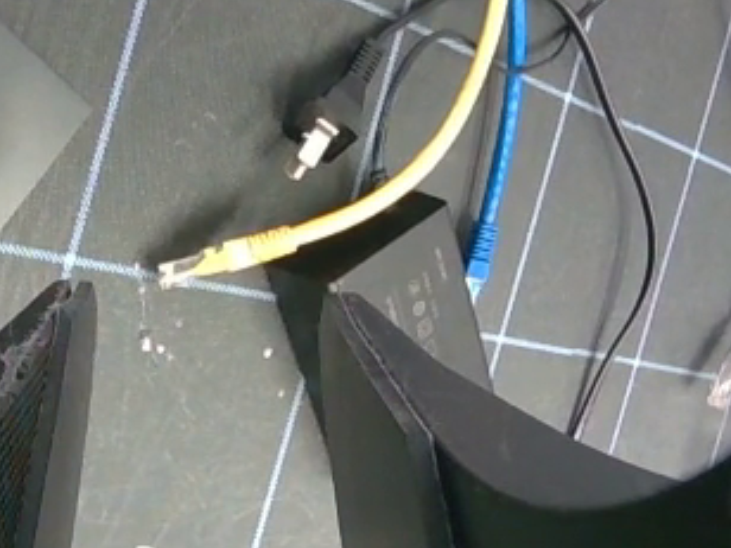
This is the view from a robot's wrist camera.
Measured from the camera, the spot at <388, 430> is 9.5 cm away.
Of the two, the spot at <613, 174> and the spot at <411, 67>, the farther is the spot at <613, 174>.
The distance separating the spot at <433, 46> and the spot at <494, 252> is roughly 9.6 cm.
